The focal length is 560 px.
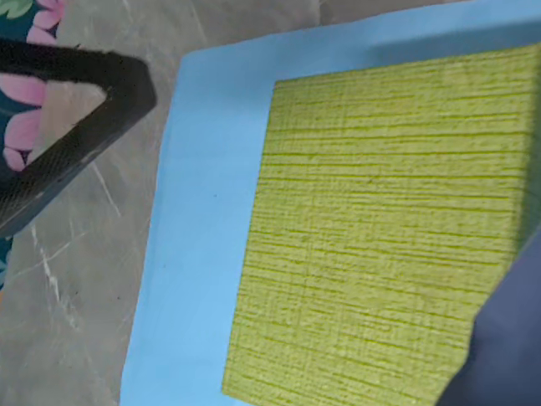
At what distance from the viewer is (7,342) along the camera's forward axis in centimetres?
63.1

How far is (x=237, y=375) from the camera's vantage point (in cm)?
24.3

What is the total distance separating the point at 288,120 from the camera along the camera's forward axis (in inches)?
9.98

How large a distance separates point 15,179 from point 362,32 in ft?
0.651

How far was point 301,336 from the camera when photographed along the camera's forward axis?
219 millimetres

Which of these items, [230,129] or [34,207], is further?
[230,129]

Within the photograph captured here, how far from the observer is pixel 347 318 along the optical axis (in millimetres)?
202

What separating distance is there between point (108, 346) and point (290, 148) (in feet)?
0.988

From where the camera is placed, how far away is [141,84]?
0.220 m

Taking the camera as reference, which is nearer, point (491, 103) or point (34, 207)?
point (491, 103)

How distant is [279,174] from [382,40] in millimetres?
124

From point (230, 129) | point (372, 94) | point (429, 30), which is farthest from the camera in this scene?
point (230, 129)

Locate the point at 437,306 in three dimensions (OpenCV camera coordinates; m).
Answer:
(0.054, 0.031, 0.172)

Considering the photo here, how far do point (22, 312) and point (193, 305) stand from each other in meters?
0.272

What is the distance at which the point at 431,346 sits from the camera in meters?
0.170

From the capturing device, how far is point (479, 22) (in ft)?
0.913

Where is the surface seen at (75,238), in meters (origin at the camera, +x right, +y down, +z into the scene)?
(-0.159, 0.034, 0.568)

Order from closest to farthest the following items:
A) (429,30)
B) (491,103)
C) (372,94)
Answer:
(491,103)
(372,94)
(429,30)

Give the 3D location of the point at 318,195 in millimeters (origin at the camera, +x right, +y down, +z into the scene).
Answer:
(21, -3, 228)

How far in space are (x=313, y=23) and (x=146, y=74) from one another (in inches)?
7.31

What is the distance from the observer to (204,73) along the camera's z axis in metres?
0.462

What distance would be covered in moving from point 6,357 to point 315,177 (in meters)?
0.495
